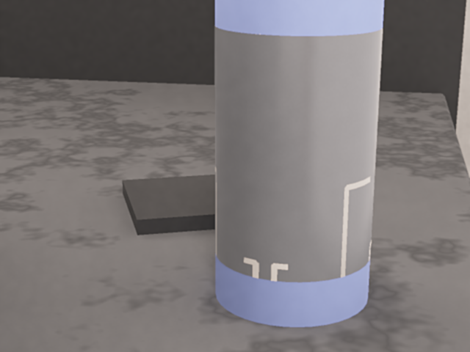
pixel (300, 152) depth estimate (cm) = 24.7
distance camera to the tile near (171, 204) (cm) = 35.6
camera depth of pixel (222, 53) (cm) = 25.3
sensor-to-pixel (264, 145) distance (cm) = 24.9
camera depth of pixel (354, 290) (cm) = 26.8
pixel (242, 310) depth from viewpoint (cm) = 26.8
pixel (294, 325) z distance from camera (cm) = 26.3
